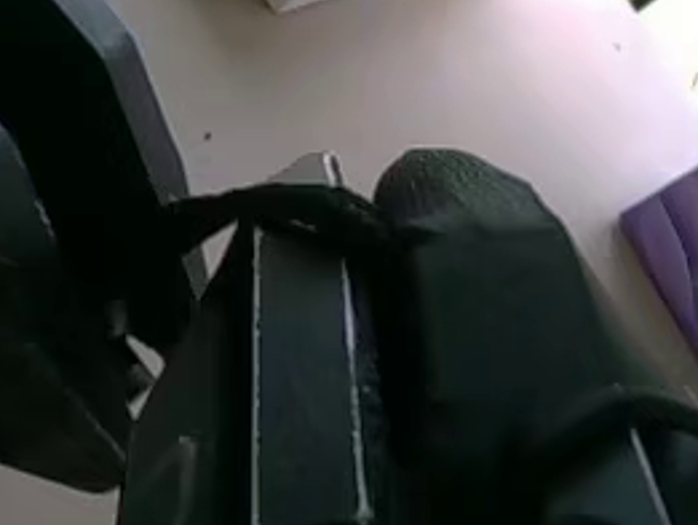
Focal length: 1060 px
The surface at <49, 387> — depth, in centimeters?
9.3
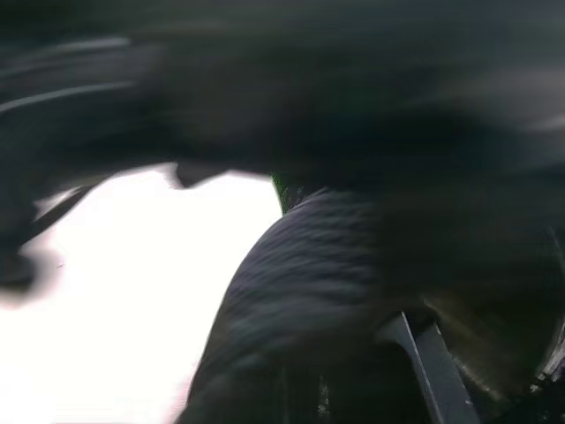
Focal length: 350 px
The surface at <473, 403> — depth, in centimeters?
5.7
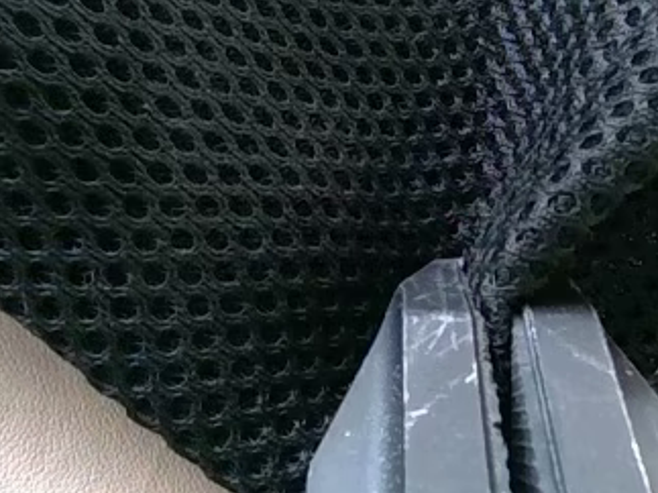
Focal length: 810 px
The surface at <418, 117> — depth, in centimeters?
10.9
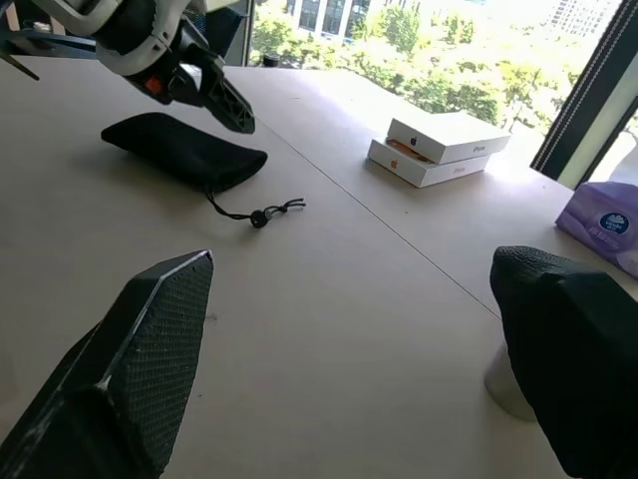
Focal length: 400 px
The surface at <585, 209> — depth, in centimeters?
47.5
